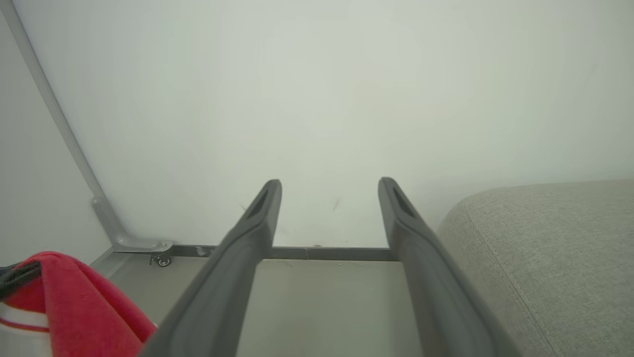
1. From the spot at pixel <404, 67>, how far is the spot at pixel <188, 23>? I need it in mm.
about 472mm
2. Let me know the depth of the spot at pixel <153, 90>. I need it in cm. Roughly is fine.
about 61cm
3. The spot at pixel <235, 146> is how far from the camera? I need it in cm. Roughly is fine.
about 64cm
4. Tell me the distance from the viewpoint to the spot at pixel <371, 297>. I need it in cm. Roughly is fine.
about 65cm
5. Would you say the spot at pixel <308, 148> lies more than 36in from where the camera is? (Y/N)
N
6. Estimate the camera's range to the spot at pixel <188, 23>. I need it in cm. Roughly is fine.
about 52cm
